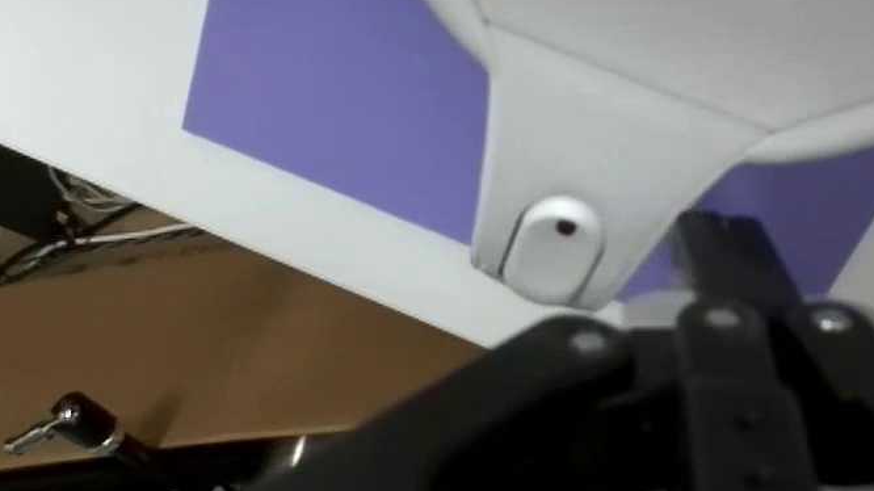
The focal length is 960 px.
width of the white switch at x=553, y=252, in centimetres? Number only.
1.7
